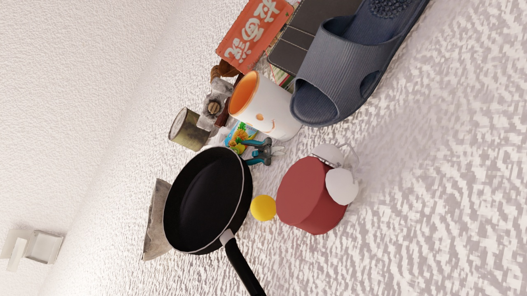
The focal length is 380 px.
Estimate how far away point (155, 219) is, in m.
0.785
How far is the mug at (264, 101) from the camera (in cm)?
62.8
